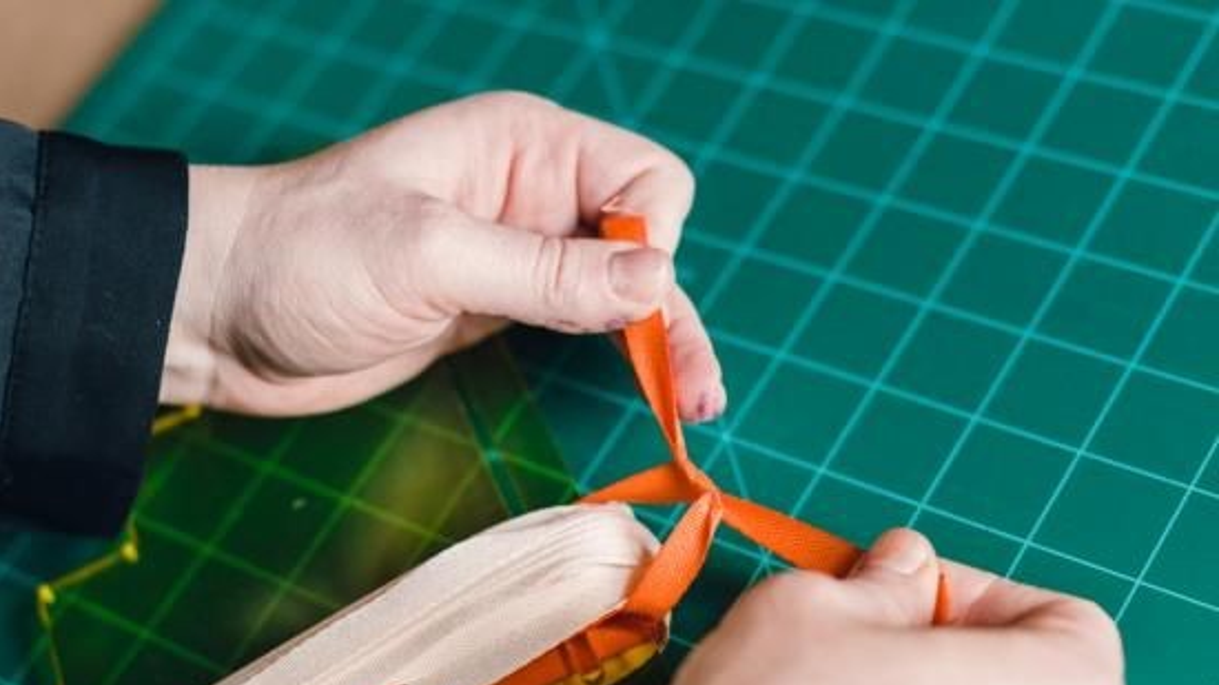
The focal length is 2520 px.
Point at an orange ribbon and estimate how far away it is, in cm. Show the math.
Pixel: (699, 484)
Endpoints: (601, 227), (938, 621)
Apparent size = sqrt((938 - 601)^2 + (621 - 227)^2) = 518 px
Physical size ≈ 12.9 cm
Distance from the camera = focal length * physical size / apparent size = 2520 * 12.9 / 518 = 62.8 cm
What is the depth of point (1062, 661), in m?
0.559
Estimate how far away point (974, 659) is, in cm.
55.3
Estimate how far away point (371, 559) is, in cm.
69.4
